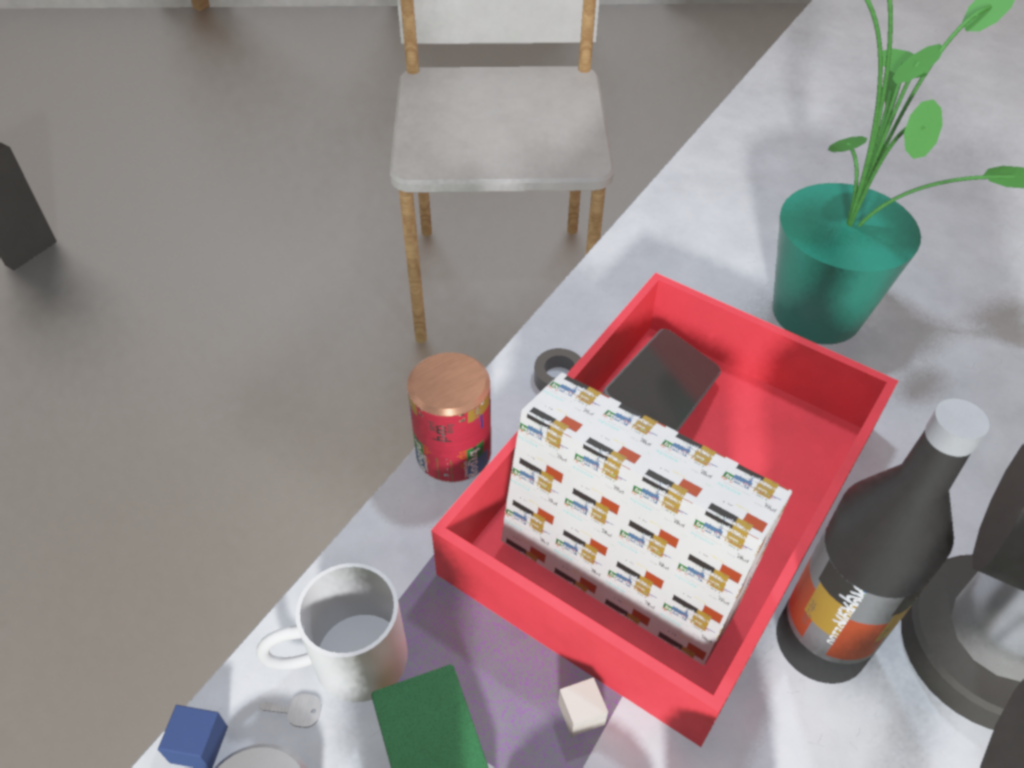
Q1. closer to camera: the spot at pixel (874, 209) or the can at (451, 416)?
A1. the can at (451, 416)

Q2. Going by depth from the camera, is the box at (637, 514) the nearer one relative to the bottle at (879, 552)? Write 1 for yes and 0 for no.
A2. 0

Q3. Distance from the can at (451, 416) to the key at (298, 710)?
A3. 0.266 metres

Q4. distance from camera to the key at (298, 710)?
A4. 0.703 metres

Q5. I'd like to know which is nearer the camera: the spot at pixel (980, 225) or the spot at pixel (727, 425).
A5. the spot at pixel (727, 425)

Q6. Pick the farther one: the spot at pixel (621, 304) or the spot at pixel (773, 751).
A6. the spot at pixel (621, 304)

